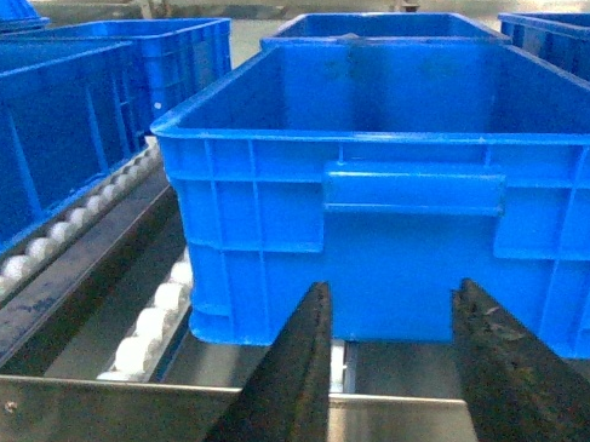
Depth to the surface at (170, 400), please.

~31.6 centimeters

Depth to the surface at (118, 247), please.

~51.2 centimeters

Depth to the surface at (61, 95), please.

~58.9 centimeters

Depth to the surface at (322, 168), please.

~28.7 centimeters

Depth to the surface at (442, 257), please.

~30.3 centimeters

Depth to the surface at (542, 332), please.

~32.1 centimeters

